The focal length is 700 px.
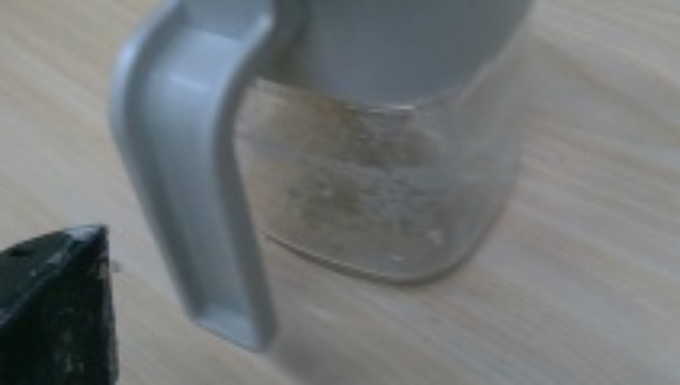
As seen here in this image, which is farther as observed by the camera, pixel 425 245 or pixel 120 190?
pixel 120 190

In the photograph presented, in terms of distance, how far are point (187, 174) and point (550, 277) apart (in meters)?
0.104

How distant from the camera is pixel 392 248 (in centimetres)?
17.8

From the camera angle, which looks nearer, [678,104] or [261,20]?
[261,20]

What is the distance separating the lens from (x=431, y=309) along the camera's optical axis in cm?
18.2

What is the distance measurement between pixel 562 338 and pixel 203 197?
0.099 meters

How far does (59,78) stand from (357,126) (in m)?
0.150

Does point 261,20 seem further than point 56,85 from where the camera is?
No

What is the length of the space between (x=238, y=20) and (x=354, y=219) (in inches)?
2.57

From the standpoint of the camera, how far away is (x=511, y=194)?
0.204 metres

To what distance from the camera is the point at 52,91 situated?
10.03 inches

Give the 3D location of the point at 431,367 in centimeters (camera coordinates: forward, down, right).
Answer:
(17.2, 4.4, 2.3)

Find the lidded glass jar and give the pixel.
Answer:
[383,40]

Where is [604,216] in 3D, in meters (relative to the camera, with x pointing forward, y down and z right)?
(0.195, 0.007, 0.076)

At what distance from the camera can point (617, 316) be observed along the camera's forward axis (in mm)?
175

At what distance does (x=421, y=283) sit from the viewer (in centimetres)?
18.8

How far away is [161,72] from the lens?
129mm

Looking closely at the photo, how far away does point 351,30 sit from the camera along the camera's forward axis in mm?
128
